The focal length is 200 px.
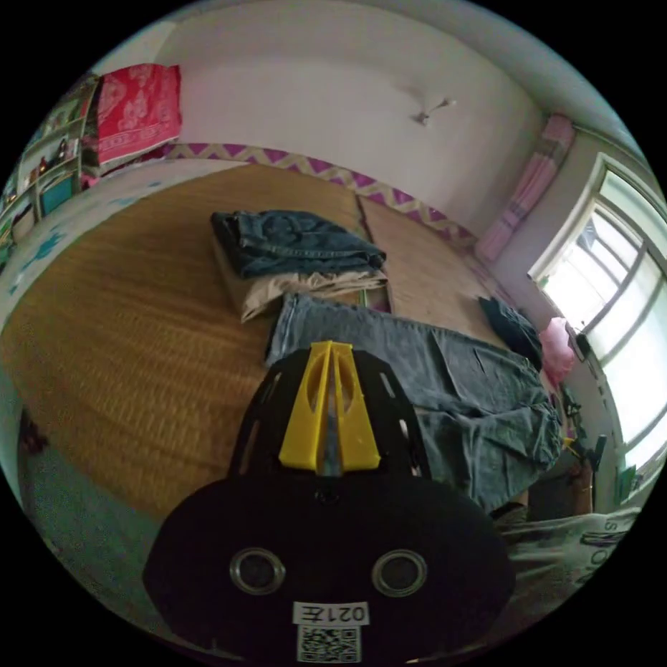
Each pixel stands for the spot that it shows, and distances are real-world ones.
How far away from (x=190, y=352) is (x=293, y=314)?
197mm

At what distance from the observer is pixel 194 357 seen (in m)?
0.279

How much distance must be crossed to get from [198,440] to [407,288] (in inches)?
27.96

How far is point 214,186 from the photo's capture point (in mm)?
778

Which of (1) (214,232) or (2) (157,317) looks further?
(1) (214,232)

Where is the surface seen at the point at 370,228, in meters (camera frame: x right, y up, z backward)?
(0.189, 0.548, -0.972)

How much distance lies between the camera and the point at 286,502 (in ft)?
0.140

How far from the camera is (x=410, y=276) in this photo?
75.6 cm

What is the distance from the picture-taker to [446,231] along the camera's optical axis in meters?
1.852

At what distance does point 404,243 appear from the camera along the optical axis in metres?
1.021

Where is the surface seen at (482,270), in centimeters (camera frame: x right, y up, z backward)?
(143.7, 62.3, -159.3)

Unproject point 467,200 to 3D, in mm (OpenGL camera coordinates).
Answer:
(1388, 1405, -1568)

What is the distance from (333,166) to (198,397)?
6.605ft

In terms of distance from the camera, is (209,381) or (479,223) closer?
(209,381)

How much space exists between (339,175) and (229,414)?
2.017m

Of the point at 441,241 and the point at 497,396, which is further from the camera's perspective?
the point at 441,241

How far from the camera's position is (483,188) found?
1.426m

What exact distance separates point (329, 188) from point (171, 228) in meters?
1.293

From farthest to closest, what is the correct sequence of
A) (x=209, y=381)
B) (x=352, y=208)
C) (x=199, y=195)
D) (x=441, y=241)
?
(x=441, y=241), (x=352, y=208), (x=199, y=195), (x=209, y=381)

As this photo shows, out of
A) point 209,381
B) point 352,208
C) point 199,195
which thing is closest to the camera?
point 209,381

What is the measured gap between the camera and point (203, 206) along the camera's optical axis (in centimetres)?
60.5

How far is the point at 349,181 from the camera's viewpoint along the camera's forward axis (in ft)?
5.142

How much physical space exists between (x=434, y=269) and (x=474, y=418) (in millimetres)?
783
